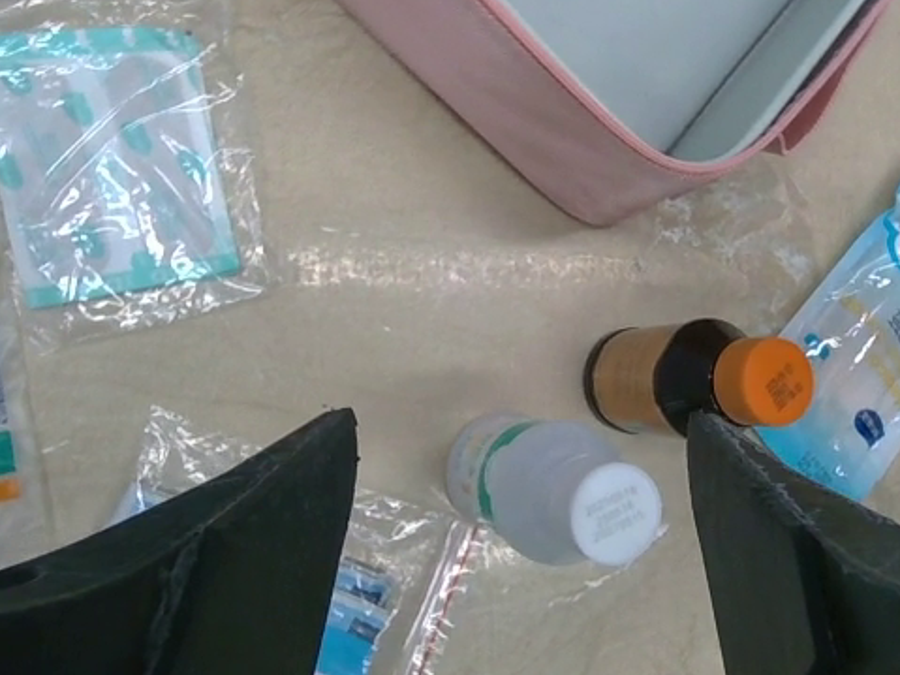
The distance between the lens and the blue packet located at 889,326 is 36.5cm.
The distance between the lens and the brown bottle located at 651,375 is 26.1cm.
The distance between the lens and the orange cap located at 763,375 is 22.8cm.
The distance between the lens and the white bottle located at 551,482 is 21.1cm.
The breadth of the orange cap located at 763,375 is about 3.2cm.
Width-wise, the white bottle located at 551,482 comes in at 4.3cm.
